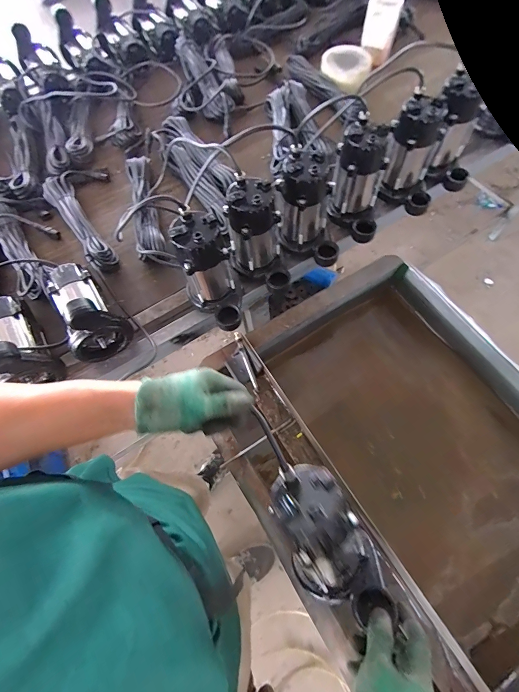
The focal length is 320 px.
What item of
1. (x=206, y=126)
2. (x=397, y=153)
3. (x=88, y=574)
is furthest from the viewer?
(x=206, y=126)

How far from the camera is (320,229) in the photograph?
0.74m

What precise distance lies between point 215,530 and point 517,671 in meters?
0.94

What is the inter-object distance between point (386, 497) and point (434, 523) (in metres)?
0.10

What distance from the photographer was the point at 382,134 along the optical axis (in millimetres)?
643

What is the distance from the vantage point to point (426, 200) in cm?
76.0

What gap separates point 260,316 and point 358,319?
24.9cm

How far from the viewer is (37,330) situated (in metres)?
0.72

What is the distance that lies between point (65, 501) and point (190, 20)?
1.39 meters

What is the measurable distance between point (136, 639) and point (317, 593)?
12.56 inches

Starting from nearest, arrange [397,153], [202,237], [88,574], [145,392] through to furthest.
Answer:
[88,574]
[145,392]
[202,237]
[397,153]

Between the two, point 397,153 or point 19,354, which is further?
point 397,153

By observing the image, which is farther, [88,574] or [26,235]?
[26,235]

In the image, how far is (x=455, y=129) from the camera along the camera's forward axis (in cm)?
74.5

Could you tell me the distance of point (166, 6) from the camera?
3.511 feet

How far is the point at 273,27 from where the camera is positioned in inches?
42.29

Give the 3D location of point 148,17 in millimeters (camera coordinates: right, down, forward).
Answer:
(-351, -1045, 1022)

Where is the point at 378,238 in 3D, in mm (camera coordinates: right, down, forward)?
(649, -585, 1747)

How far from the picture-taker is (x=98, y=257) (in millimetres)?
734

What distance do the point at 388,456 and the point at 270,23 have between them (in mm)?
1406

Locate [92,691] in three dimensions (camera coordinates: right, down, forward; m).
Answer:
(-0.096, 0.199, 0.185)

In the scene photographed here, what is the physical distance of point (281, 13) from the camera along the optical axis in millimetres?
1057

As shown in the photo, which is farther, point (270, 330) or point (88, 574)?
point (270, 330)
